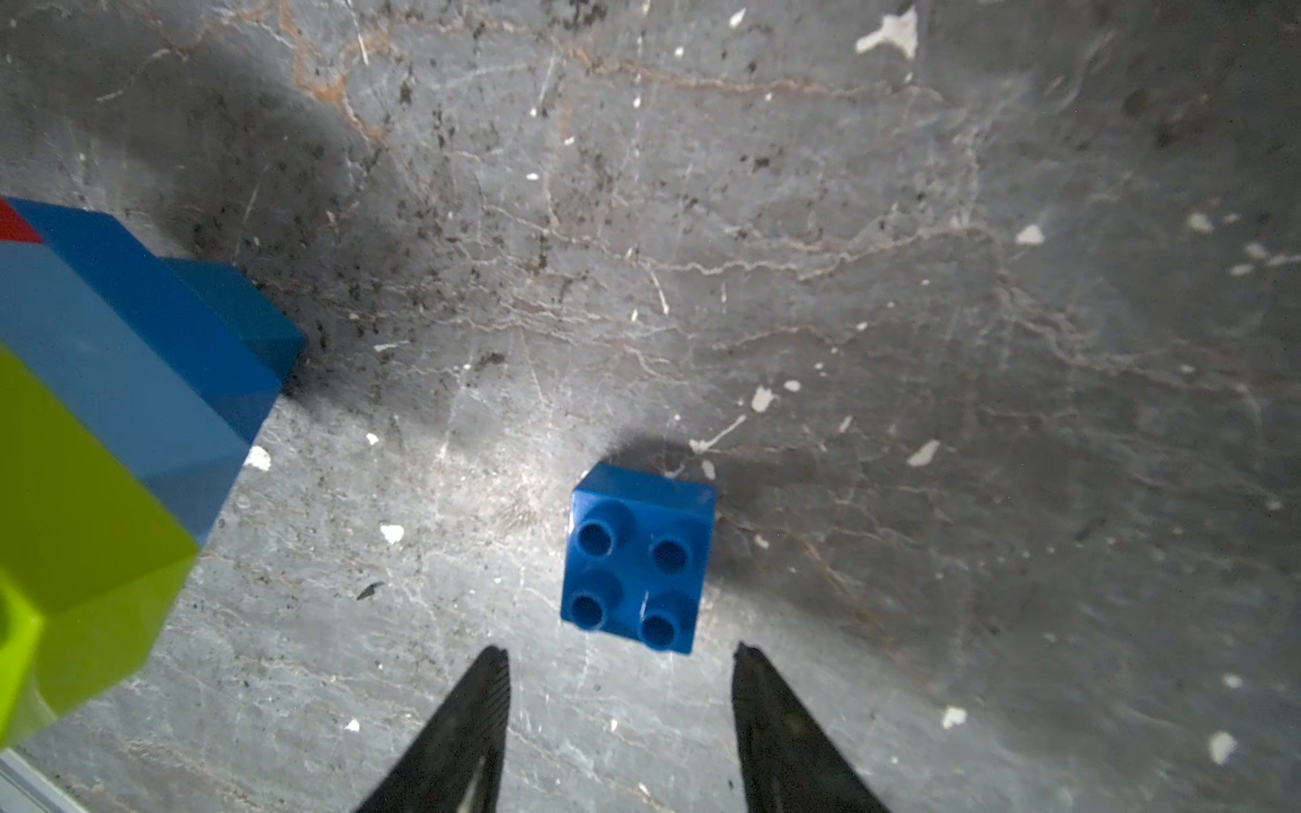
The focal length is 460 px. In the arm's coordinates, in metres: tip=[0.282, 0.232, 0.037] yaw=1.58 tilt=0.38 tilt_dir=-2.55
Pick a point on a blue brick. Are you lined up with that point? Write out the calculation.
Blue brick: at (644, 517)
Spot straight below the gripper: (635, 649)
Error right in the picture ~ 0.001 m
Error up in the picture ~ 0.028 m
Picture right, in the arm's axes = (cos(yaw), sin(yaw)) = (cos(1.58), sin(1.58)) = (-0.009, 1.000)
Picture up, in the arm's axes = (-sin(yaw), cos(yaw)) = (-1.000, -0.009)
Move = error right * picture right + error up * picture up = 0.001 * (-0.009, 1.000) + 0.028 * (-1.000, -0.009) = (-0.028, 0.001) m
New position = tip + move = (0.282, 0.232) + (-0.028, 0.001) = (0.254, 0.233) m
Length of the move = sqrt((-0.028)**2 + 0.001**2) = 0.028 m
Lined up (within 0.02 m)? 0.028 >= 0.02, so no
